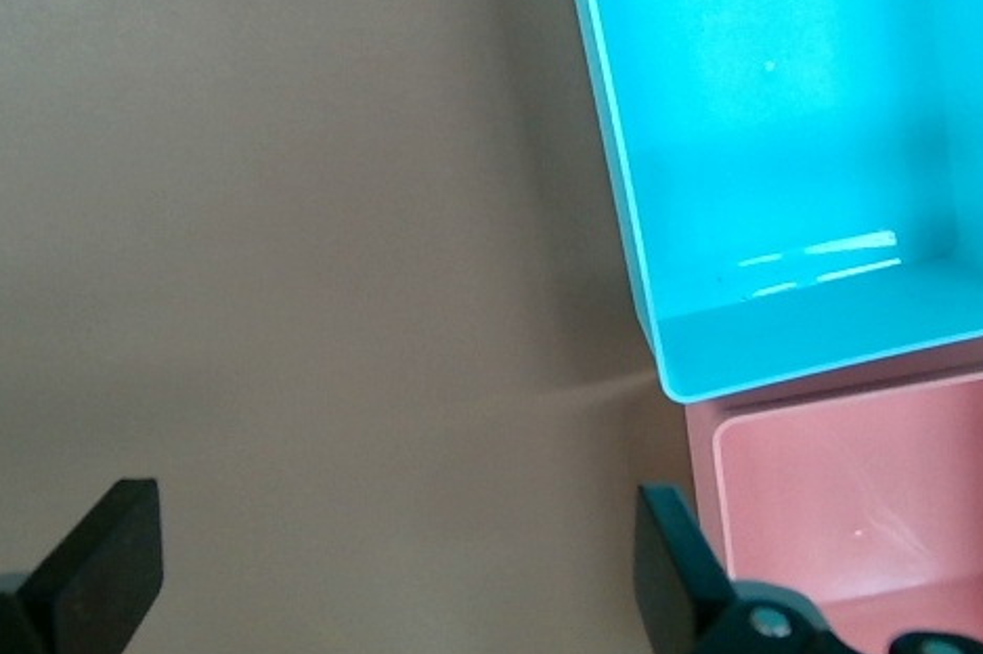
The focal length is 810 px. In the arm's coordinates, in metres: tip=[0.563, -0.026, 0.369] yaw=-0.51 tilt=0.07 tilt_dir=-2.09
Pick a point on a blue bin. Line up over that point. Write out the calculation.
Blue bin: at (812, 61)
Spot straight below the gripper: (435, 198)
Gap right in the image ≈ 0.241 m
Gap up in the image ≈ 0.084 m
Image right, in the arm's axes = (cos(yaw), sin(yaw)) = (cos(-0.51), sin(-0.51)) = (0.873, -0.488)
Image up, in the arm's axes = (-sin(yaw), cos(yaw)) = (0.488, 0.873)
Move = gap right · image right + gap up · image up = 0.241 · (0.873, -0.488) + 0.084 · (0.488, 0.873) = (0.251, -0.044) m
Target = tip + move = (0.563, -0.026) + (0.251, -0.044) = (0.814, -0.070) m
Length of the move = √(0.251² + (-0.044)²) = 0.255 m
Lined up to begin with (within 0.02 m)? 0.255 ≥ 0.02, so no
